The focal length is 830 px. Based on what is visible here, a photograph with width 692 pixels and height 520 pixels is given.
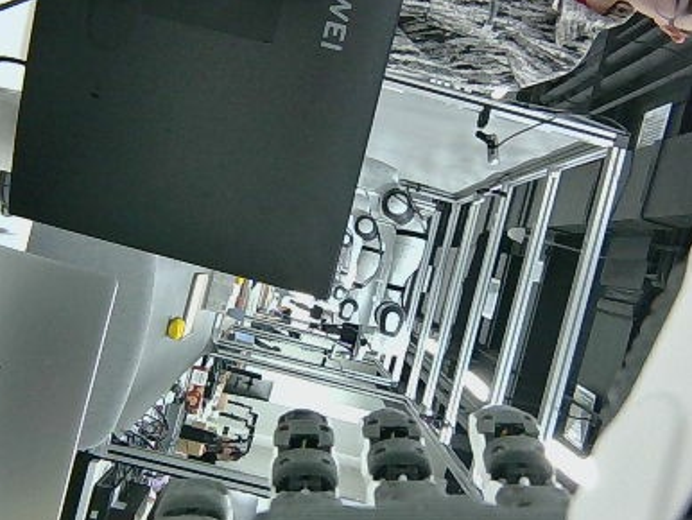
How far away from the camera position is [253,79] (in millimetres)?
715

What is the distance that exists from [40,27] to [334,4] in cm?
26.0

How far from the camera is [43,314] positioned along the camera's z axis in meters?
0.83

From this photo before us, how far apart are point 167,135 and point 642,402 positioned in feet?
2.19

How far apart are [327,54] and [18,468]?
1.738 ft

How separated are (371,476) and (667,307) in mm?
135

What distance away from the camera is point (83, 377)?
0.82 meters

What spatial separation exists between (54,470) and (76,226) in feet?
0.89

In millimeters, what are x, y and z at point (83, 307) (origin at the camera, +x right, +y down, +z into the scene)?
(-259, 47, 814)

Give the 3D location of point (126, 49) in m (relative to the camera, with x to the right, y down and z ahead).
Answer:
(-0.191, -0.183, 0.722)

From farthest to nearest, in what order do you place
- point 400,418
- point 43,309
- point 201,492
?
1. point 43,309
2. point 400,418
3. point 201,492

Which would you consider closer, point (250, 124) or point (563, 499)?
point (563, 499)

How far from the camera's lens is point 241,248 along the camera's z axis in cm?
73.4

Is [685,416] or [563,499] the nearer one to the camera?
[685,416]

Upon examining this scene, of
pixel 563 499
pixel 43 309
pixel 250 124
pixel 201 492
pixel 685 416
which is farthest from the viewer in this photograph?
pixel 43 309

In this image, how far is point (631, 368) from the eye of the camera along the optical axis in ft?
0.44

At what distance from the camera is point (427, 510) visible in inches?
6.11

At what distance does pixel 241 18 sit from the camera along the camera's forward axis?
0.71m

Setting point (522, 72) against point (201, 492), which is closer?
point (201, 492)

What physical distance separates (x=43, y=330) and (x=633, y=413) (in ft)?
2.64

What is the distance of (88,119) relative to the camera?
2.407 feet

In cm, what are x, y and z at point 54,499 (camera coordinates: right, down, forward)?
(-30.1, 24.7, 84.8)

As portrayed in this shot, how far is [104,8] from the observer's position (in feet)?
2.36
